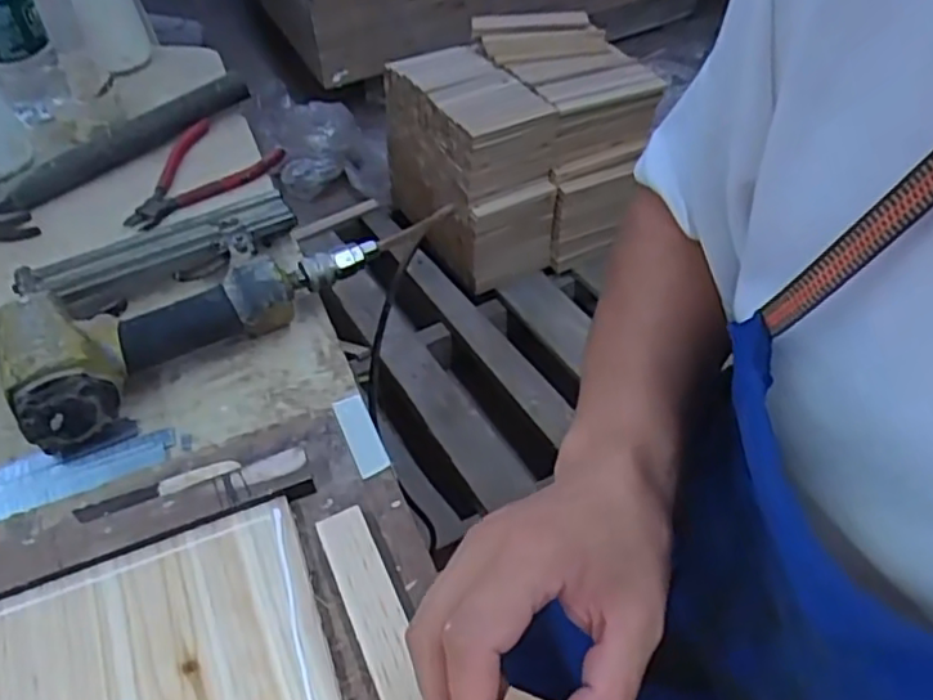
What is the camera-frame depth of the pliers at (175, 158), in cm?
67.0
